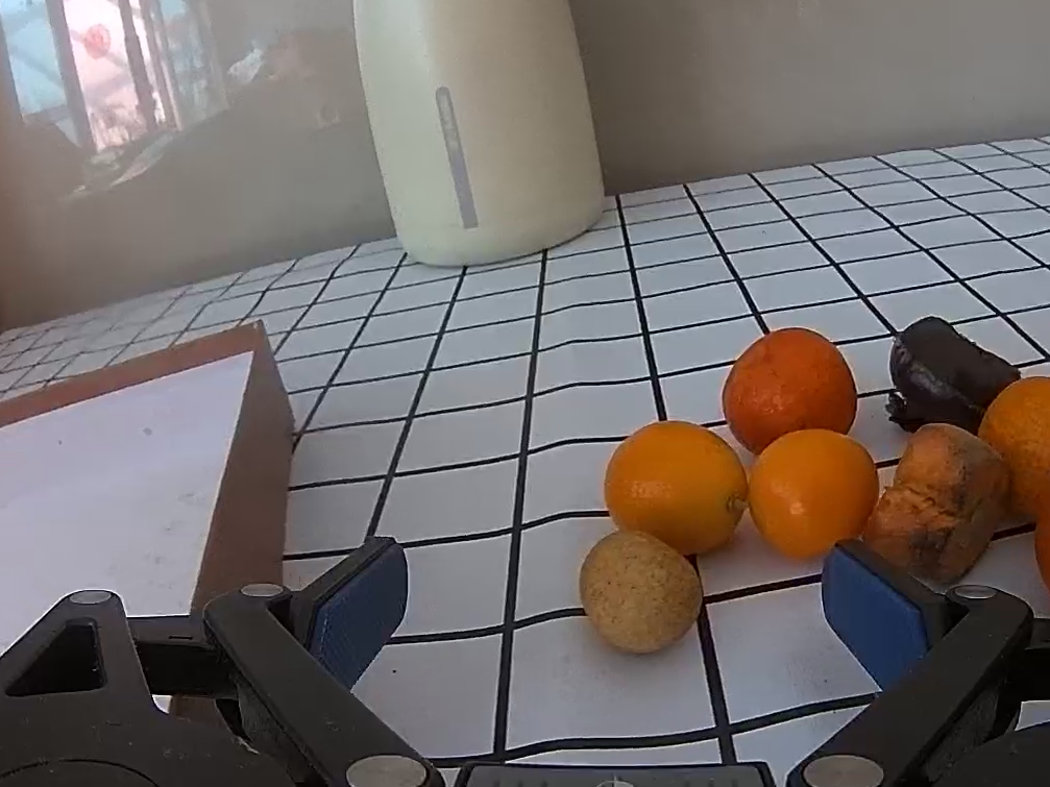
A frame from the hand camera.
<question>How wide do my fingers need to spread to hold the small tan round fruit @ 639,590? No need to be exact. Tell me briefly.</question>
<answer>Something like 3 centimetres.</answer>
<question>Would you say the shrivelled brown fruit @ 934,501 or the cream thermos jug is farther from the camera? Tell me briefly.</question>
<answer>The cream thermos jug, by depth.</answer>
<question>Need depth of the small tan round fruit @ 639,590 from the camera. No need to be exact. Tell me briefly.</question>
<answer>Roughly 16 centimetres.</answer>
